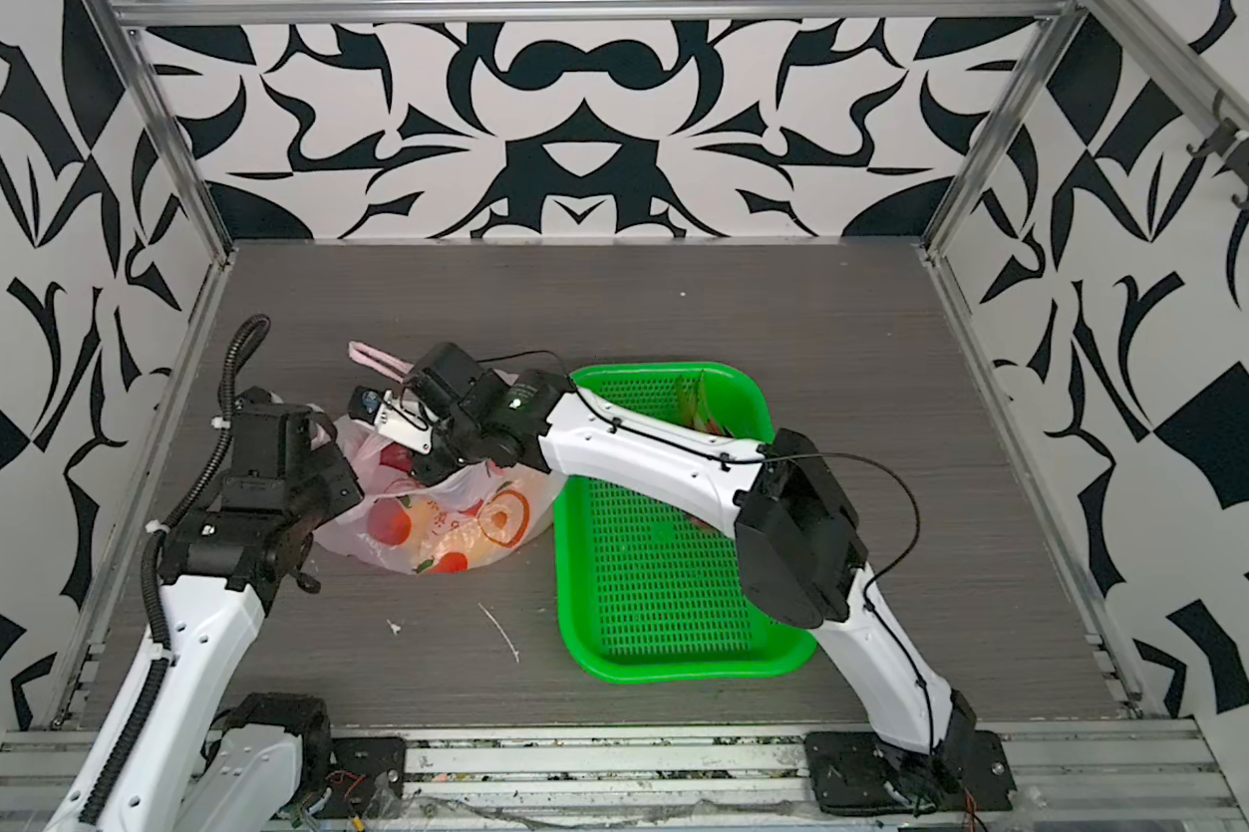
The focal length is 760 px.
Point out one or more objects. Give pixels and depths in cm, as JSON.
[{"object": "aluminium frame", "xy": [1124, 765], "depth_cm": 77.9}]
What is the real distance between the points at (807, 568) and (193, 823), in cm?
46.5
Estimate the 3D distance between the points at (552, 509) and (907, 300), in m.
0.72
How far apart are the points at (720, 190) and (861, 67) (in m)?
0.27
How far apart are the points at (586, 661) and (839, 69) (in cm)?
84.2
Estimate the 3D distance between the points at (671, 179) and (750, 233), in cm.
18.6
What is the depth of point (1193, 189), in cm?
79.4
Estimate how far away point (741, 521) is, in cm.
52.3
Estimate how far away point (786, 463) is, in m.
0.55
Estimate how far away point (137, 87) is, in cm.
102.9
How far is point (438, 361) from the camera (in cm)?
68.5
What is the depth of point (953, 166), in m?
1.18
